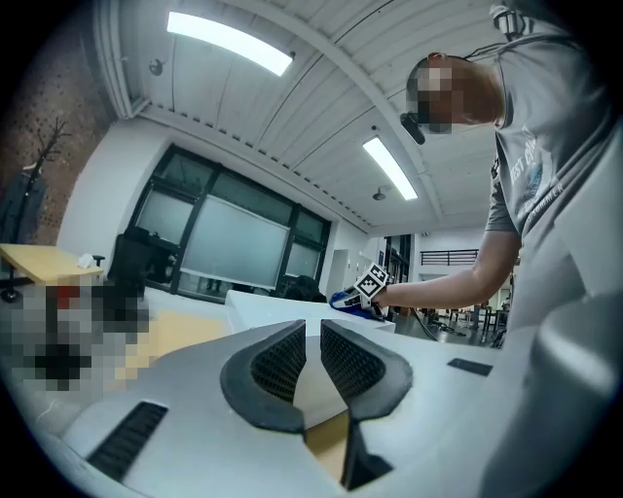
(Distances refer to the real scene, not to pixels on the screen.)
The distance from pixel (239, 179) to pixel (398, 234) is 3.9m.
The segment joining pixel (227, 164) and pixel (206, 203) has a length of 0.8m.
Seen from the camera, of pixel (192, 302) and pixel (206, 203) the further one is pixel (206, 203).
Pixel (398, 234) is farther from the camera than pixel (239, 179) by 1.1m.
